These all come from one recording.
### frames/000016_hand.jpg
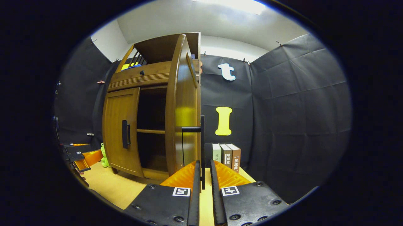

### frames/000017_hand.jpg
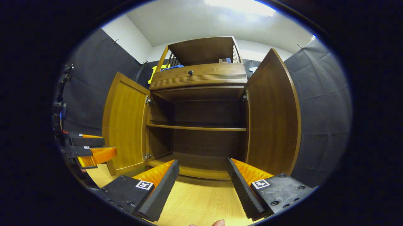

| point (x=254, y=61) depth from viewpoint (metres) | 1.095 |
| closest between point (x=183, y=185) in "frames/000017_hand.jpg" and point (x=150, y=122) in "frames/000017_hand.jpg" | point (x=183, y=185) in "frames/000017_hand.jpg" |
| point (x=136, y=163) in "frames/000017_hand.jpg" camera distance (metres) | 0.410 |
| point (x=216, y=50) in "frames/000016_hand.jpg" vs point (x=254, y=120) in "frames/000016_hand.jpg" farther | point (x=216, y=50) in "frames/000016_hand.jpg" |
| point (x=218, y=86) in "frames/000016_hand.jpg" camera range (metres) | 1.051 |
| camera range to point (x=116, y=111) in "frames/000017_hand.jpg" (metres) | 0.320 |
